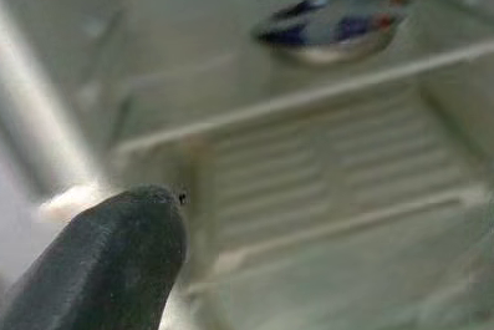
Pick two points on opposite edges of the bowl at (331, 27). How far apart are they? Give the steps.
True size: about 14.8 cm
Edge pixels: (255, 40), (407, 15)
Apparent size = sqrt((407 - 255)^2 + (40 - 15)^2) = 154 px
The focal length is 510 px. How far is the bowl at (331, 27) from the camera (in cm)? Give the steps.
Distance from the camera = focal length * true size / apparent size = 510 * 14.8 / 154 = 49.0 cm
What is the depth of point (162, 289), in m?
0.092
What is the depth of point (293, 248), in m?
0.533
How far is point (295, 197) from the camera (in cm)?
57.9
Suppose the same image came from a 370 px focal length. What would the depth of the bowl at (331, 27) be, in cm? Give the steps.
Distance from the camera = focal length * true size / apparent size = 370 * 14.8 / 154 = 35.6 cm
